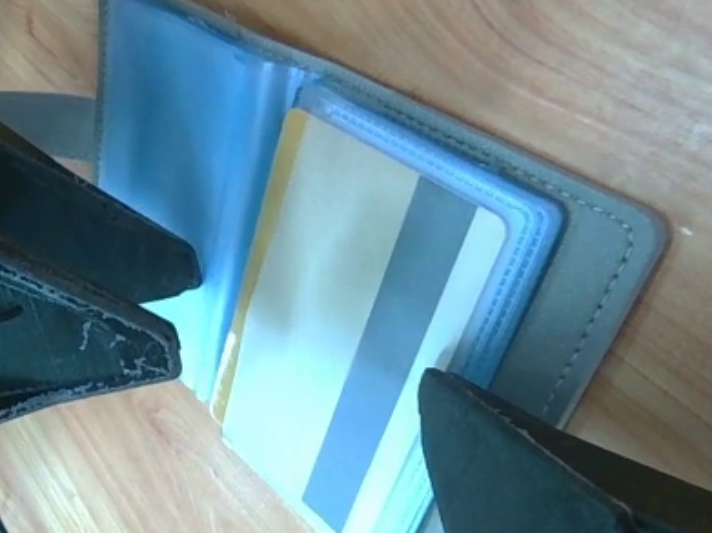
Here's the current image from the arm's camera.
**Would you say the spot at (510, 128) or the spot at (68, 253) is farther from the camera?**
spot at (68, 253)

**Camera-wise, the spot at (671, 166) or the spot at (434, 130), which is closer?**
spot at (671, 166)

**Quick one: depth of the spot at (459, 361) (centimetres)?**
15.2

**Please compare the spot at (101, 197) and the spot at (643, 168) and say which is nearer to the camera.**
spot at (643, 168)

